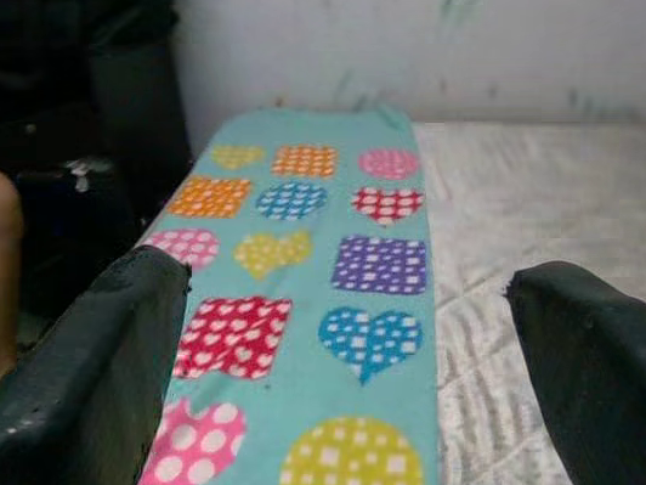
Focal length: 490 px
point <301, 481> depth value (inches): 17.5
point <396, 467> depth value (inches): 17.9
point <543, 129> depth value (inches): 44.8
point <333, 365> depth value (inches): 22.1
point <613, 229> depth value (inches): 31.1
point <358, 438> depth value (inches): 19.0
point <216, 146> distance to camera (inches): 42.2
